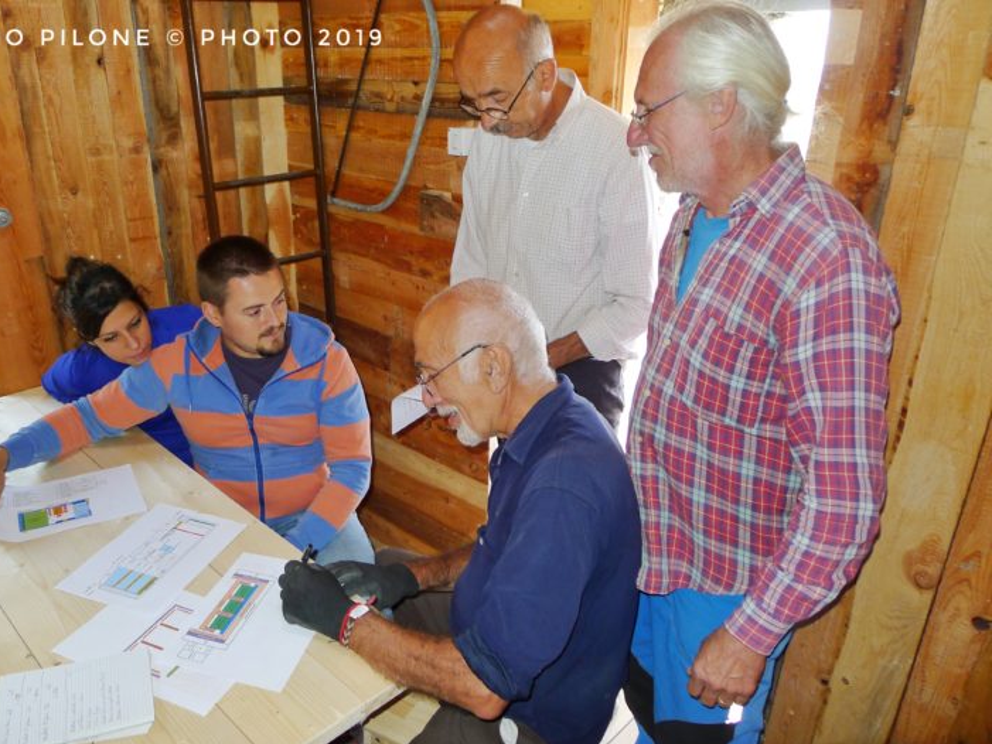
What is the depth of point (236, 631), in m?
1.350
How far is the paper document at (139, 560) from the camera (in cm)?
158.3
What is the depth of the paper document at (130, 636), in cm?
135.4
